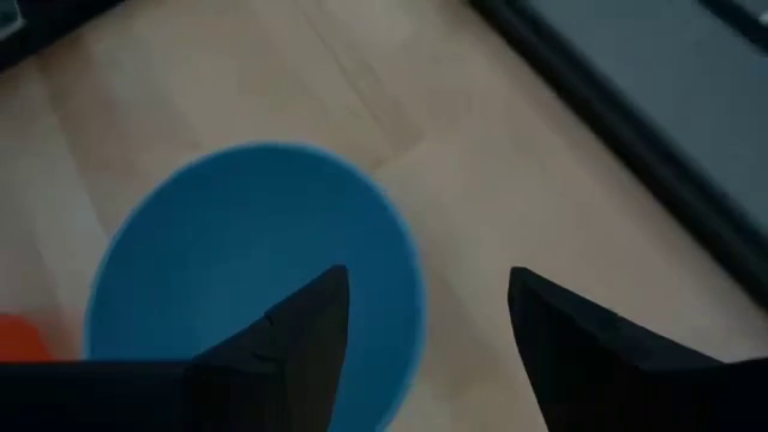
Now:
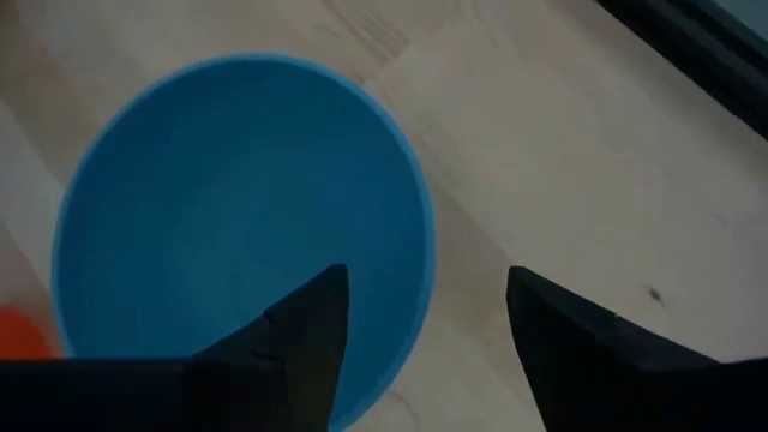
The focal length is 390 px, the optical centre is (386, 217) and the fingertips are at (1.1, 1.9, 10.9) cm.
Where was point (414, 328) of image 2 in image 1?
[408, 376]
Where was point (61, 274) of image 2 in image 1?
[97, 299]
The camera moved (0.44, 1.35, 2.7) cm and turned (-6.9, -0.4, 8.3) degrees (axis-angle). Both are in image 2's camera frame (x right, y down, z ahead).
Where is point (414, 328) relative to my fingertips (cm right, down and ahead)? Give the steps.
Same point in image 1: (408, 376)
Lens distortion: too large to triangulate
Depth by eye ~ 13.2 cm
Right of the camera = (x - centre x) * depth / focal length = (414 - 386) * 13.2 / 390 = 0.9 cm
Down from the camera = (y - centre y) * depth / focal length = (328 - 217) * 13.2 / 390 = 3.8 cm
From the fingertips = (right, down, depth) - fingertips = (0.9, 3.8, 13.2) - (1.1, 1.9, 10.9) = (-0.2, 1.9, 2.3) cm
Between the fingers? no
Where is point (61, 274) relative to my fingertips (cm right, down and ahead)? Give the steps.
Same point in image 1: (97, 299)
Lens distortion: small
Without the rotation = (97, 299) rotated by (6.9, 0.4, -8.3) degrees = (119, 290)
Parallax in x = 119 - 61 = 58 px
Pixels from centre = 119 - 386 = -267 px
Depth = (focal length * move right - pixels from centre * move ahead) / parallax = (390 * 0.44 - (-267) * 2.7) / 58 = (171.6 - (-720.9)) / 58 = 892.5 / 58 = 15.4 cm
Right of the camera ~ -13.0 cm
Down from the camera ~ 2.3 cm
From the fingertips = (right, down, depth) - fingertips = (-13.0, 2.3, 15.4) - (1.1, 1.9, 10.9) = (-14.1, 0.4, 4.5) cm
Between the fingers? no
